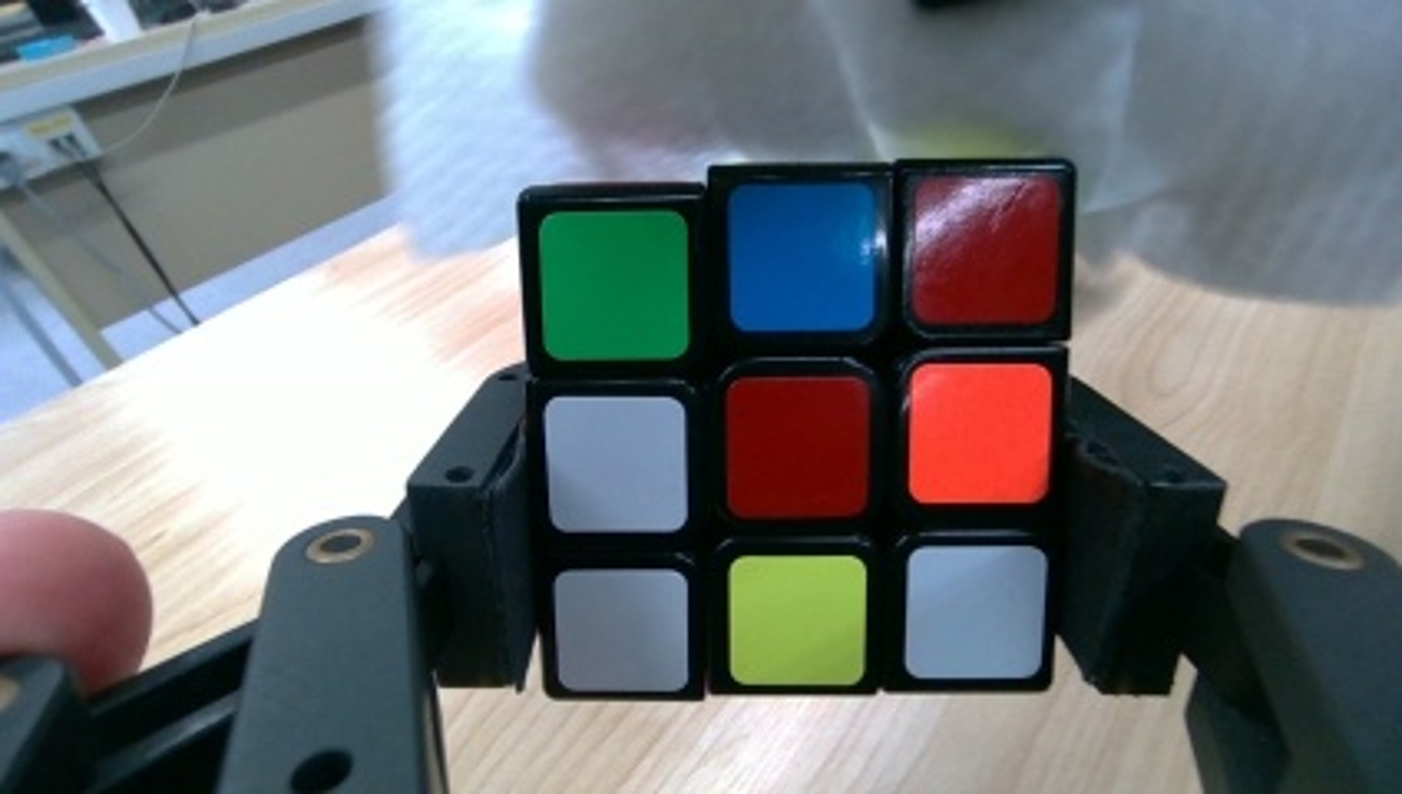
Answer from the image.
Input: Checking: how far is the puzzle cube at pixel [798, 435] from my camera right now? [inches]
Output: Roughly 3.2 in.
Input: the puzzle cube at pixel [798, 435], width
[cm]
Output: Roughly 6.1 cm.
